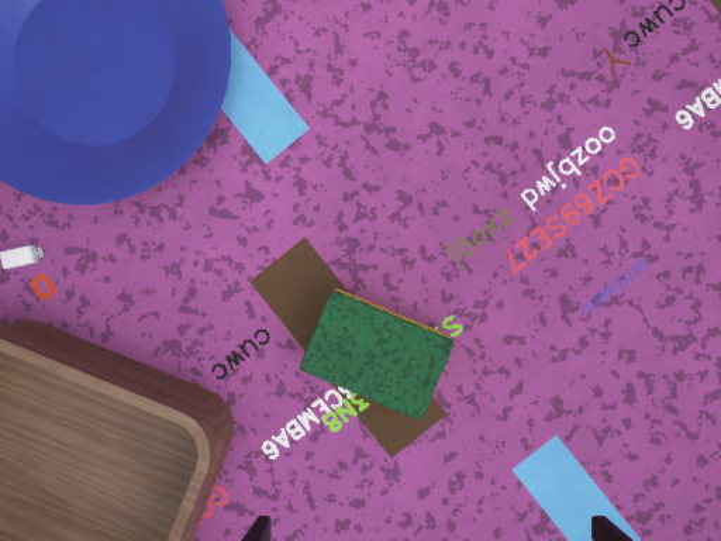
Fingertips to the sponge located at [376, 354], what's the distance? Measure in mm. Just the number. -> 237
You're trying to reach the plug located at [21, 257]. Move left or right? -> left
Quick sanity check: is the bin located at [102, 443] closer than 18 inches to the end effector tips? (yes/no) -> Yes
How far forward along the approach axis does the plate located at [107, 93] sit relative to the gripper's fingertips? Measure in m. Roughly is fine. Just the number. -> 0.27
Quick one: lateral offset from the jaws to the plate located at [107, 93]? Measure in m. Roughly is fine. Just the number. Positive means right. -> -0.19
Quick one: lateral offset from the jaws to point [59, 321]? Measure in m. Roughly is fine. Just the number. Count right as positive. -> -0.23
